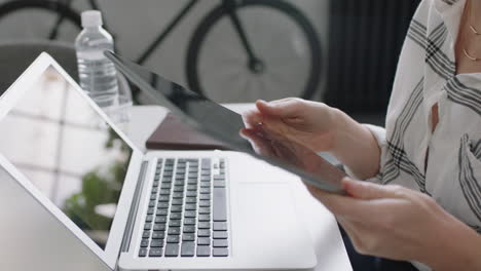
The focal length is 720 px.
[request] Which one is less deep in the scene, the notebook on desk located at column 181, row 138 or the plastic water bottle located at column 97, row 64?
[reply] the notebook on desk
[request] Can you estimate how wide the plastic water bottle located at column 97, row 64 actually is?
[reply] ~0.2 ft
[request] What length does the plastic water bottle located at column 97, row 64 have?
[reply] ~0.7 ft
